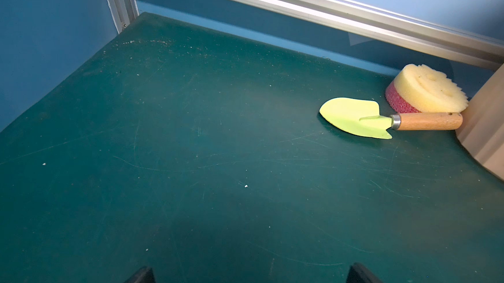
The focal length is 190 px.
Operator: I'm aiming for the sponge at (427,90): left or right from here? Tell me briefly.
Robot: Right, I think.
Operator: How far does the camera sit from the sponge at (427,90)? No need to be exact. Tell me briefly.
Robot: Somewhere near 28 cm.
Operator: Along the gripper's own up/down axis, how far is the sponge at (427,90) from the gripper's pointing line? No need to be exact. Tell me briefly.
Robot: 4 cm up relative to the gripper axis.
